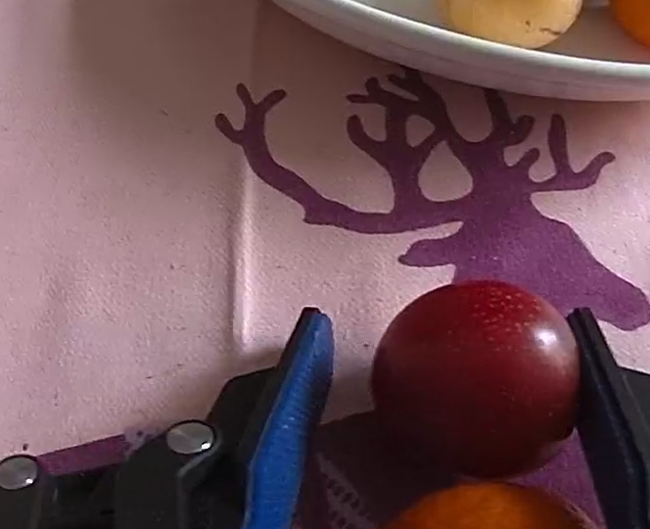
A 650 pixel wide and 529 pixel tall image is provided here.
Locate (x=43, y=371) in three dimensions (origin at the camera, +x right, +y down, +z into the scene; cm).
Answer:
(-6.8, 2.7, 13.2)

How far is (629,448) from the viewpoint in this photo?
7.6 cm

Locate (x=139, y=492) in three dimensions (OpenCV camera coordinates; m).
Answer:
(-0.026, 0.031, 0.076)

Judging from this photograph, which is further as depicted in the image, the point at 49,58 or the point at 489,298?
the point at 49,58

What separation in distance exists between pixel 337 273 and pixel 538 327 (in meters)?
0.056

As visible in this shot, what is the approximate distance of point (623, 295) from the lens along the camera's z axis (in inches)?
5.33

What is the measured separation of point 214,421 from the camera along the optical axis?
9.4cm

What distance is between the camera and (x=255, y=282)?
0.142 metres

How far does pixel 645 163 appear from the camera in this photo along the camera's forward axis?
0.155m

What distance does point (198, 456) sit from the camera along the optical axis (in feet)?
0.272

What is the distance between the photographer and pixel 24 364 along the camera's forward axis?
0.133 meters

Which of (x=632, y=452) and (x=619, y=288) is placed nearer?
(x=632, y=452)

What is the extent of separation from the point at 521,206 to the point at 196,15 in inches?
4.94

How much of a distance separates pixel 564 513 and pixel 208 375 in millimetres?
79

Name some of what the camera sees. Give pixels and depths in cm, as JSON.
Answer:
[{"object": "red plum", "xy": [475, 377], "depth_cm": 9.7}, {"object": "pink tablecloth", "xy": [62, 120], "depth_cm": 16.9}]

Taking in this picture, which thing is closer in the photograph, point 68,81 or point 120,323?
point 120,323

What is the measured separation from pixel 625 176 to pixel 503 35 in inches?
2.08

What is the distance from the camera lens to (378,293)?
0.139m
